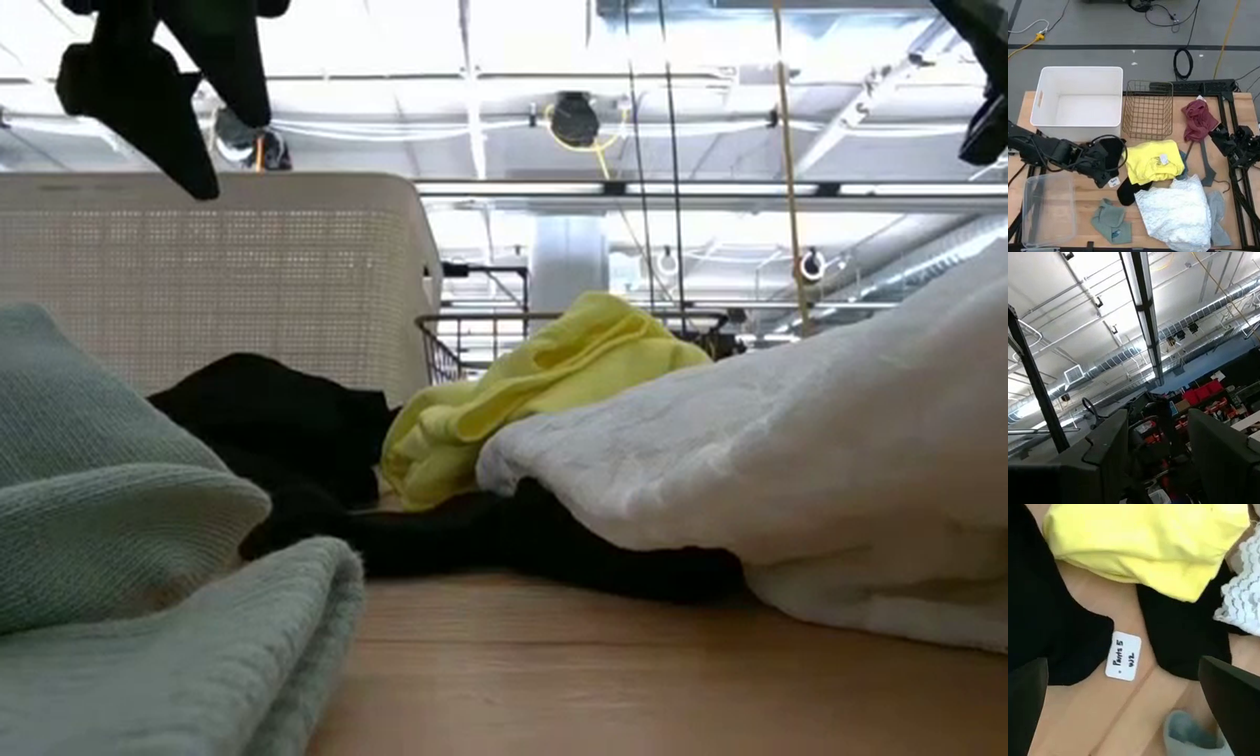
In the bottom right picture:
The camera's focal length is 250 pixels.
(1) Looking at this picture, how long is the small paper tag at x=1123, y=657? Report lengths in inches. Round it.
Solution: In real life, the small paper tag at x=1123, y=657 is about 2 in long.
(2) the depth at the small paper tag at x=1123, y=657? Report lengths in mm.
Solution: The depth of the small paper tag at x=1123, y=657 is 276 mm.
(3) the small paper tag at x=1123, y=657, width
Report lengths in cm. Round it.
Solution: The small paper tag at x=1123, y=657 is roughly 3 cm across.
